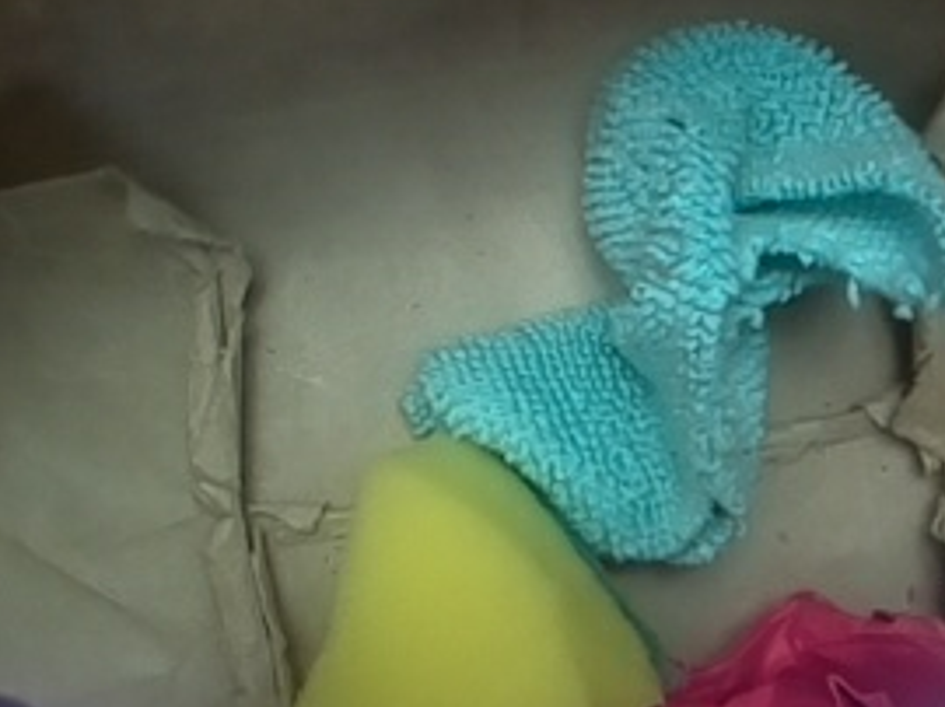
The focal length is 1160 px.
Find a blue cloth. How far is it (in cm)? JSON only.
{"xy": [750, 176], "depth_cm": 14.8}
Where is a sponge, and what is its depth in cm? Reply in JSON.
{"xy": [481, 666], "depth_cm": 13.8}
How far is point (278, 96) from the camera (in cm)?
17.4
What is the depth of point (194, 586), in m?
0.169
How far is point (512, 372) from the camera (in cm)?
16.2
